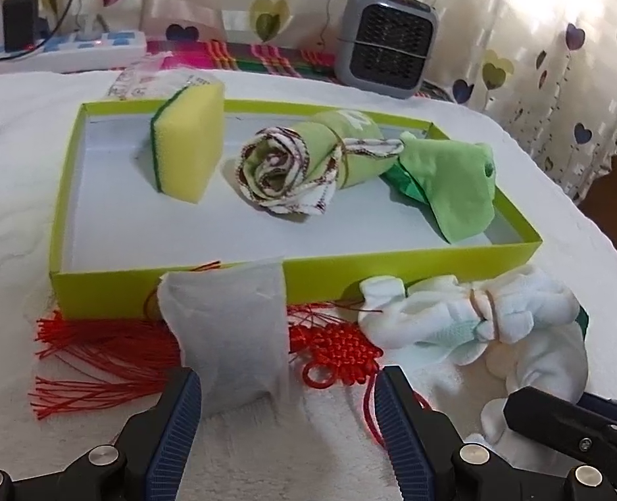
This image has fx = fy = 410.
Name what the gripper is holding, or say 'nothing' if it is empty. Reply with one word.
nothing
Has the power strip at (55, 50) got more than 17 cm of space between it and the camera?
Yes.
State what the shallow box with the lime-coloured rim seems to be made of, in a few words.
cardboard or paperboard
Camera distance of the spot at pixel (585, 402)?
About 14.7 cm.
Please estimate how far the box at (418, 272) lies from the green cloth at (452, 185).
About 8.4 cm.
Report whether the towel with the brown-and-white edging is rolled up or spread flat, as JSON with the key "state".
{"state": "rolled up"}
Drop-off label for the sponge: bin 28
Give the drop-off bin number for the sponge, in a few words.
bin 28
